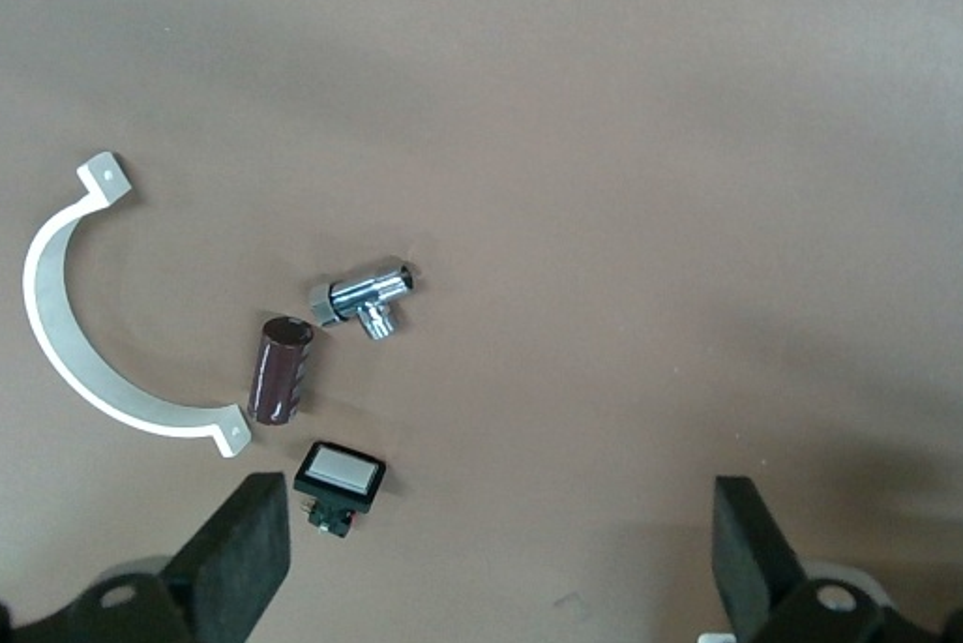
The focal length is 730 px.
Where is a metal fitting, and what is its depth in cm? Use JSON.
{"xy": [371, 297], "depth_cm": 41.2}
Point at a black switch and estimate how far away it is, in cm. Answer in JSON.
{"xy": [341, 478], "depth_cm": 45.3}
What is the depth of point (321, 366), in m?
0.454
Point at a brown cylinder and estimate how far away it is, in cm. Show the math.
Pixel: (278, 372)
Edge pixels: (266, 425), (291, 317)
Size in the image = √((291 − 266)² + (425 − 317)²) = 111 px
Physical size ≈ 6.7 cm
Depth = focal length × physical size ÷ size in the image = 730 × 6.7 ÷ 111 = 44.1 cm
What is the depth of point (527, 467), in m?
0.467
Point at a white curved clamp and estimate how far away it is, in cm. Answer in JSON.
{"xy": [51, 308], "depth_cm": 44.3}
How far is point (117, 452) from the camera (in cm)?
49.5
